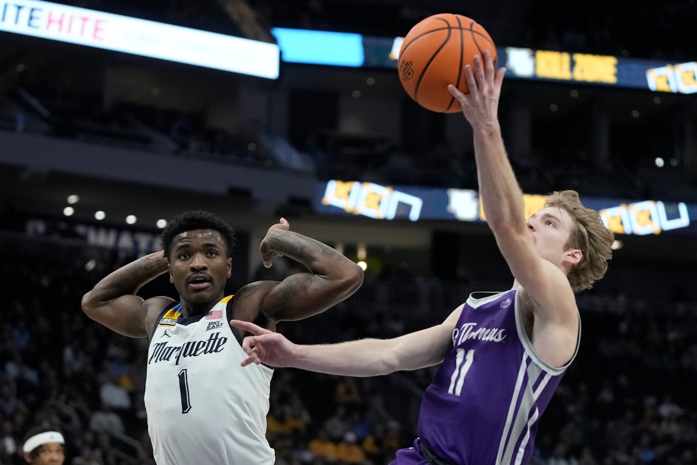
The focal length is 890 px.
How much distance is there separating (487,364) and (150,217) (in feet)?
76.7

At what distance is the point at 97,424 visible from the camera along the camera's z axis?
1459 cm

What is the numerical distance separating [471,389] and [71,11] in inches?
781

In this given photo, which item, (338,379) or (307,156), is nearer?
(338,379)

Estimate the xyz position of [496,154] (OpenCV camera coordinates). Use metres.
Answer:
(0.54, -0.28, 3.23)

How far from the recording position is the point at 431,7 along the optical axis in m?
31.0

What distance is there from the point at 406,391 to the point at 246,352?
17627mm

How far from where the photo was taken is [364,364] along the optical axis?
3785 millimetres

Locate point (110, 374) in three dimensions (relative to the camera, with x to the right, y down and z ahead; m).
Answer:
(-4.37, 2.59, 16.33)

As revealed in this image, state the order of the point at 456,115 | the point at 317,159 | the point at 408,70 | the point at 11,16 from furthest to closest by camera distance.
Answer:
the point at 456,115
the point at 317,159
the point at 11,16
the point at 408,70

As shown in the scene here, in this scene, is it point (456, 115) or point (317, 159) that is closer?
point (317, 159)

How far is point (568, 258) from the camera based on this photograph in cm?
371

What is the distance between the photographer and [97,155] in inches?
808

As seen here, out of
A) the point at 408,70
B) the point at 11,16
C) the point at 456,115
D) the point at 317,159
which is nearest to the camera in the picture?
the point at 408,70

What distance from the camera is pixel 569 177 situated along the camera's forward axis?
26.9 metres

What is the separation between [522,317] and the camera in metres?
3.62

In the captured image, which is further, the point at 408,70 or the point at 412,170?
the point at 412,170

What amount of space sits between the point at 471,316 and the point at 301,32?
23.7 meters

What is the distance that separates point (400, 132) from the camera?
30516 mm

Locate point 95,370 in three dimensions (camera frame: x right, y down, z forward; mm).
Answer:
(-4772, 2596, 16812)

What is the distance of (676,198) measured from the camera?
1053 inches

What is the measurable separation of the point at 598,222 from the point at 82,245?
19916 millimetres

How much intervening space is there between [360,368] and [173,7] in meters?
23.3
